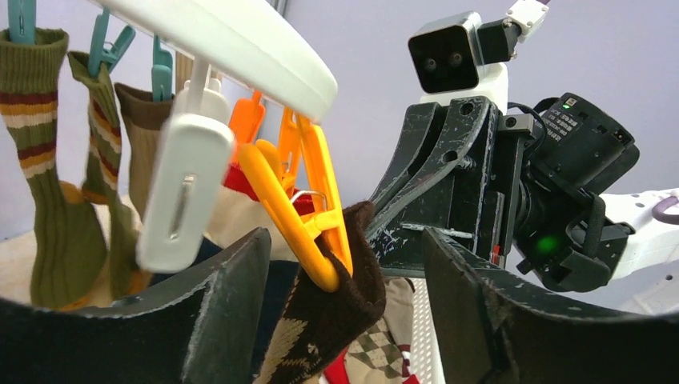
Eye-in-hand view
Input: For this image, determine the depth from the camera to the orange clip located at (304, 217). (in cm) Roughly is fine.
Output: Roughly 11 cm
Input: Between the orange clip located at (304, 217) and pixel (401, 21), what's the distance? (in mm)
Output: Roughly 683 mm
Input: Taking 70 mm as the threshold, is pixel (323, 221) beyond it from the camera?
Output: Yes
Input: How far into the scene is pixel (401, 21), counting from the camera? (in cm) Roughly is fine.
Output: Roughly 69 cm
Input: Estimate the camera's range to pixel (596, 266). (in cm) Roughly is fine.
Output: Roughly 26 cm
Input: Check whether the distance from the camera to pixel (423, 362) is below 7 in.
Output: No
